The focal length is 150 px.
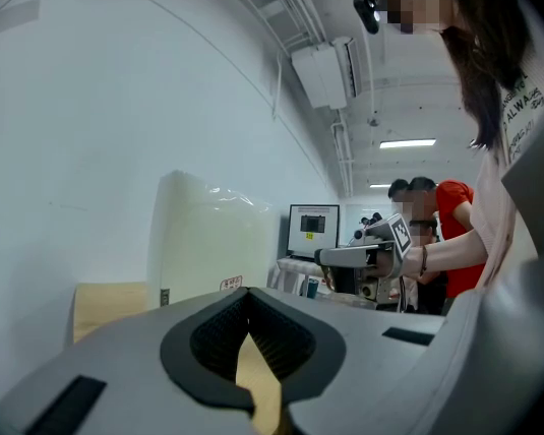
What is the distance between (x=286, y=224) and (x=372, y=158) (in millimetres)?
3690

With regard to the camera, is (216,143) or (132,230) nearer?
(132,230)

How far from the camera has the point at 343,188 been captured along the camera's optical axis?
4.525m

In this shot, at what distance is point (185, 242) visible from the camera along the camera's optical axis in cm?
15.6

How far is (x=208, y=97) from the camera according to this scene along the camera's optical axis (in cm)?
64.1

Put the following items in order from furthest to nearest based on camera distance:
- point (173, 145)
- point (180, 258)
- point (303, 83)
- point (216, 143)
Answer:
1. point (303, 83)
2. point (216, 143)
3. point (173, 145)
4. point (180, 258)

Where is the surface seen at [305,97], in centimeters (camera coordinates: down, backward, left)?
(-183.6, -197.5, -56.3)

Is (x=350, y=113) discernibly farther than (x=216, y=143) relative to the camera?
Yes

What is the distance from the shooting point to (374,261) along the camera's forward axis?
227 millimetres

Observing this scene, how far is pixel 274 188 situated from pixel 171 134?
87.6 centimetres

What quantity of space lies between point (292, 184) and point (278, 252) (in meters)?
0.715

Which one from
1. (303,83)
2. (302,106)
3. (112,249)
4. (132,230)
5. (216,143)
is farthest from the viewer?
(302,106)

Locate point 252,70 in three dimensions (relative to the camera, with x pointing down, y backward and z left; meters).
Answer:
(-1.205, -0.946, 0.122)

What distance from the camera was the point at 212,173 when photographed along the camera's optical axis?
0.718 m

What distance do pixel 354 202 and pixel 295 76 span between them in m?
4.139

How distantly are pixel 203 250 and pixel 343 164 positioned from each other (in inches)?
145.15

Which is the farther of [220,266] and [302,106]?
[302,106]

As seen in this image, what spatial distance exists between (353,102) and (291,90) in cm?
132.8

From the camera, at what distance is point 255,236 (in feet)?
0.888

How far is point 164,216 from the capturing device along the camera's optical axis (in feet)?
0.459

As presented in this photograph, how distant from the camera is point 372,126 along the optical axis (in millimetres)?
2068

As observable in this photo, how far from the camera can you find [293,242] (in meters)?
1.282

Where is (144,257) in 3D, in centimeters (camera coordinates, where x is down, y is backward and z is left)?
(15.8, -45.4, 47.2)
